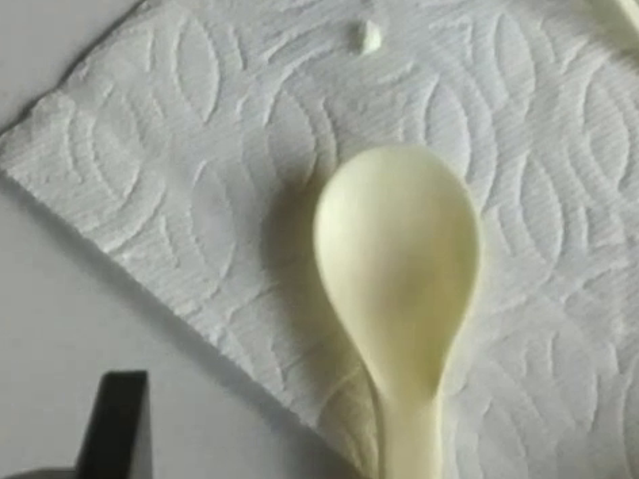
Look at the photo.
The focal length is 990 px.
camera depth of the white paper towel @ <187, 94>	8.6 inches
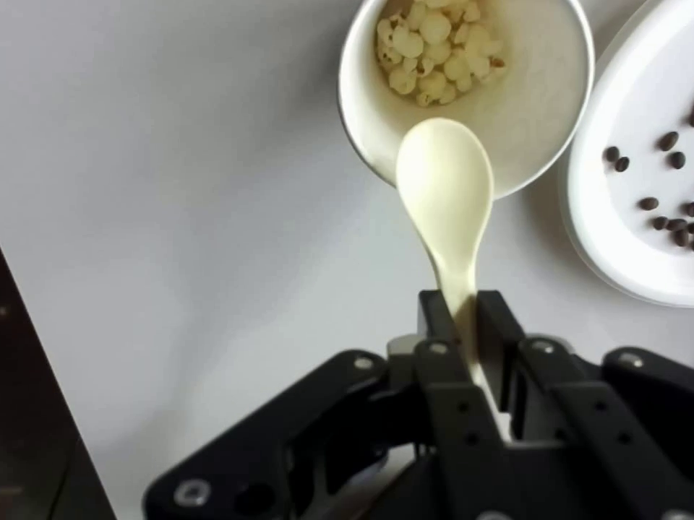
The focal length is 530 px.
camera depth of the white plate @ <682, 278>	12.8 inches
